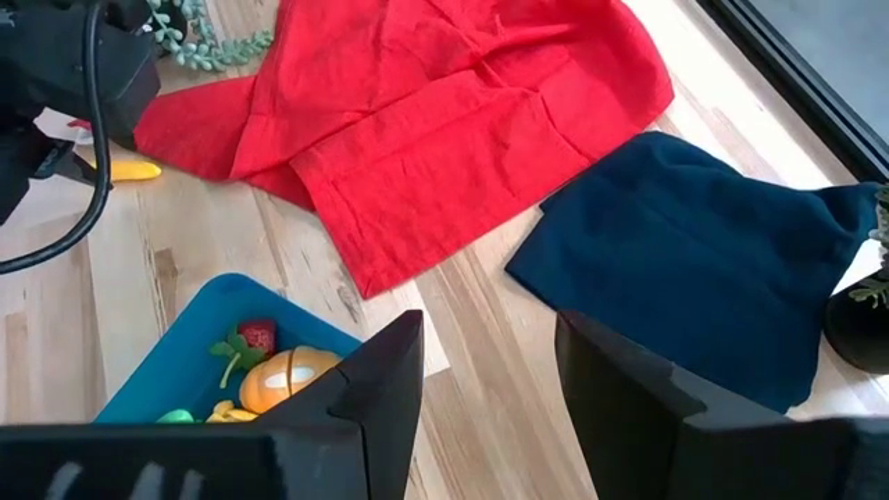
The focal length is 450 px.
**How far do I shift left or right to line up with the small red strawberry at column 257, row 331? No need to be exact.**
Estimate: 5 inches to the left.

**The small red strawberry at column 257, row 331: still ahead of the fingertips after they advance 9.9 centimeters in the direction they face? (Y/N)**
Y

